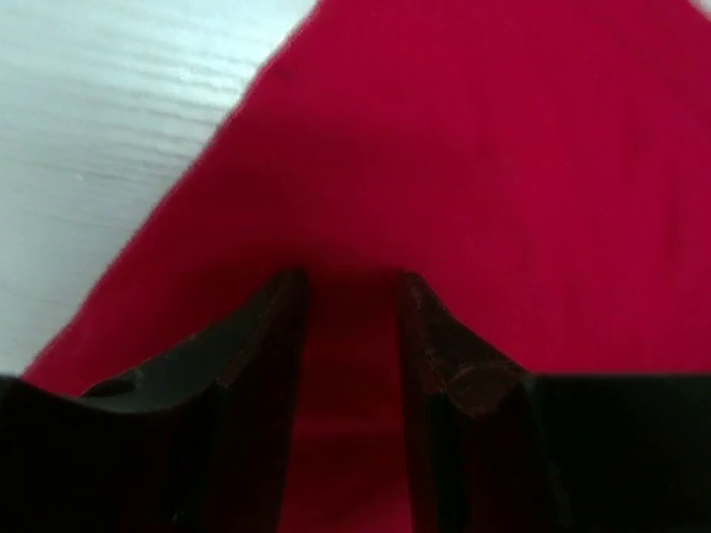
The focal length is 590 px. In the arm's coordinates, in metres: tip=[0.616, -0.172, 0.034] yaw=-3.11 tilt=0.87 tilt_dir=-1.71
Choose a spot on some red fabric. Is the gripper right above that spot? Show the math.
Red fabric: pixel (500, 113)
Going straight down, the gripper lands at: (343, 281)
Offset right in the image ≈ 0.041 m
Offset up in the image ≈ 0.045 m
Image right, in the arm's axes = (cos(yaw), sin(yaw)) = (cos(-3.11), sin(-3.11)) = (-1.000, -0.032)
Image up, in the arm's axes = (-sin(yaw), cos(yaw)) = (0.032, -1.000)
Move = offset right × image right + offset up × image up = 0.041 × (-1.000, -0.032) + 0.045 × (0.032, -1.000) = (-0.040, -0.046) m
Goal = tip + move = (0.616, -0.172) + (-0.040, -0.046) = (0.576, -0.218) m
Distance to move = √((-0.040)² + (-0.046)²) = 0.061 m
Lined up (within 0.02 m)? 0.061 ≥ 0.02, so no
